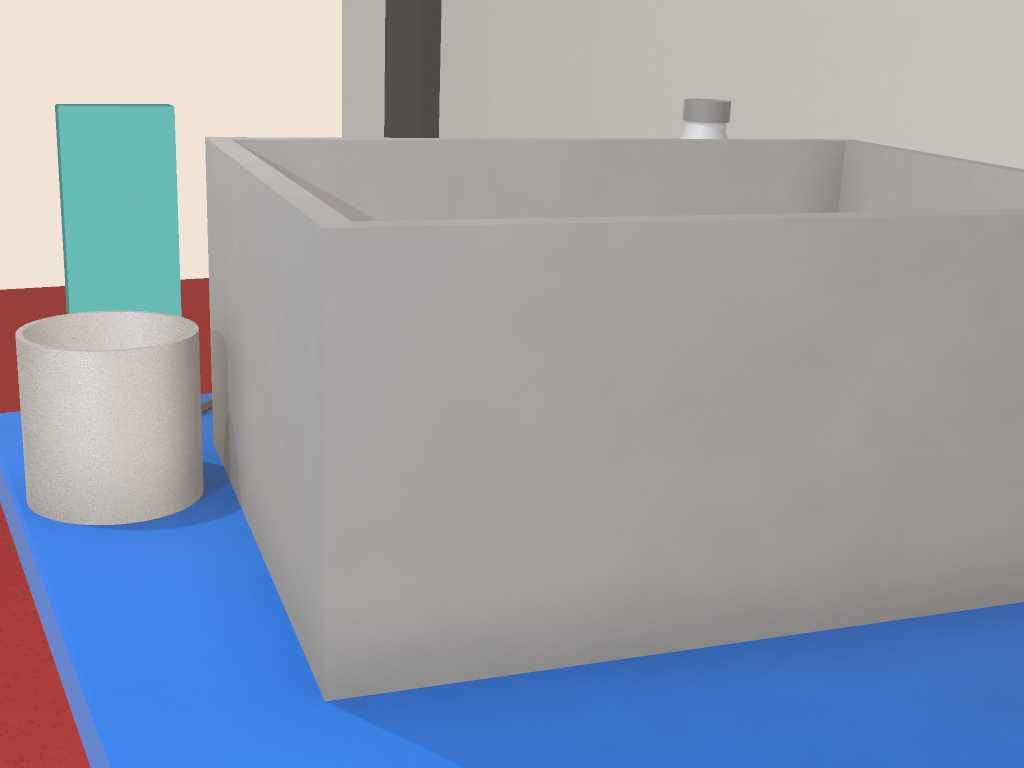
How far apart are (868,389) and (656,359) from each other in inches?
3.72

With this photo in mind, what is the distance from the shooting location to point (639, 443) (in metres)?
0.484

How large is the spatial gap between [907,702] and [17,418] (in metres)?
0.530

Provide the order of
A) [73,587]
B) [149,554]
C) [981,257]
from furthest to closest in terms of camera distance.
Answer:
[149,554] → [73,587] → [981,257]

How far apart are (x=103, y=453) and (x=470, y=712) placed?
0.241 m

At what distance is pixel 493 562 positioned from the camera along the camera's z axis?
1.562 ft

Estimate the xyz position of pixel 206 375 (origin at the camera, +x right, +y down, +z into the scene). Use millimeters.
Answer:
(-904, -25, 3878)

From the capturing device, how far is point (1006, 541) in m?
0.558

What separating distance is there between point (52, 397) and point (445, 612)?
239 mm

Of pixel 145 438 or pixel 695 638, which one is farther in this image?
pixel 145 438

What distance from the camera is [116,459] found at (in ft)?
2.001

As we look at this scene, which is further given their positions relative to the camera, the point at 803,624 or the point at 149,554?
the point at 149,554

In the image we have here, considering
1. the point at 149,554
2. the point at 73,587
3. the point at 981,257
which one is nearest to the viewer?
the point at 981,257

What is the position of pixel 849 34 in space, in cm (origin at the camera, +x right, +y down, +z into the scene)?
(106.5, -110.3, 413.6)

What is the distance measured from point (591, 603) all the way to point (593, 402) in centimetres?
8.0

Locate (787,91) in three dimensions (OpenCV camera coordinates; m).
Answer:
(0.911, -0.967, 4.335)

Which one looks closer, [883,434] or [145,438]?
[883,434]

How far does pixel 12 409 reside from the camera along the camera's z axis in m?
3.492

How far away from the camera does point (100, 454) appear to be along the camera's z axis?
608 mm

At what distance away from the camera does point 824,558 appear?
1.730ft

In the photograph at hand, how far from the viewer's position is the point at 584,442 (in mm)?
476

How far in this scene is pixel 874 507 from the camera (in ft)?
1.736
